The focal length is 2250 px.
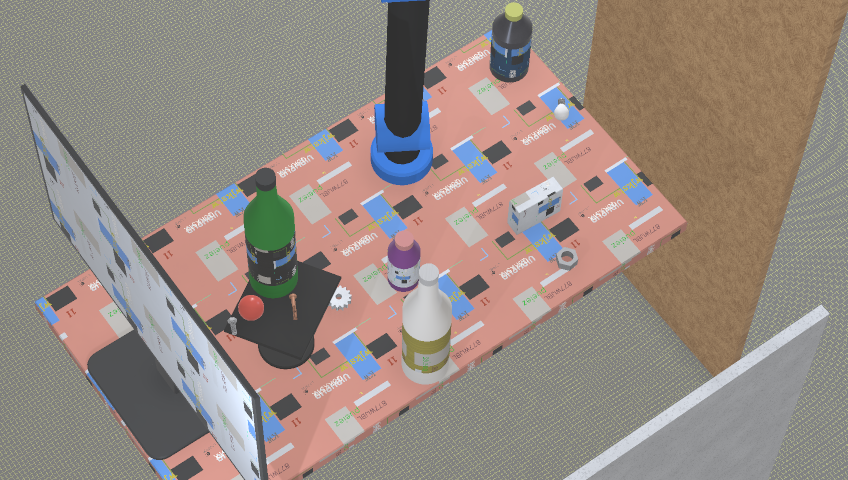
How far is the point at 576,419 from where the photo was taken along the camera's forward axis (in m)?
4.54

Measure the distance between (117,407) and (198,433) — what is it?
0.449 ft

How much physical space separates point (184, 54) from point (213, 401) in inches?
71.74

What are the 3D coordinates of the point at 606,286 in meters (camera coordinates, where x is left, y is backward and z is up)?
(-0.381, -4.697, -0.097)

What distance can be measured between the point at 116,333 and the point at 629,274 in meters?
1.41

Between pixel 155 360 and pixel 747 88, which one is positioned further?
pixel 747 88

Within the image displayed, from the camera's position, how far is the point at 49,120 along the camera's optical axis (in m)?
3.25

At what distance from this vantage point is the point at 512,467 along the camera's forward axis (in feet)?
14.73

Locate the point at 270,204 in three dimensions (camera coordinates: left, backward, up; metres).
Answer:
(0.225, -3.299, 0.052)

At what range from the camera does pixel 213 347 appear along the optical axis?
3085 mm

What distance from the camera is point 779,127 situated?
3.80m

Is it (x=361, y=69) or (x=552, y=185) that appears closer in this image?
(x=552, y=185)

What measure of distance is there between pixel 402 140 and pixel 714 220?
31.22 inches

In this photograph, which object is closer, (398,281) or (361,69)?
(398,281)

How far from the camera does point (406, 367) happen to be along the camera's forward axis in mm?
3569

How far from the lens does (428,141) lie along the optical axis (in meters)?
3.68

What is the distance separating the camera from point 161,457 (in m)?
3.51
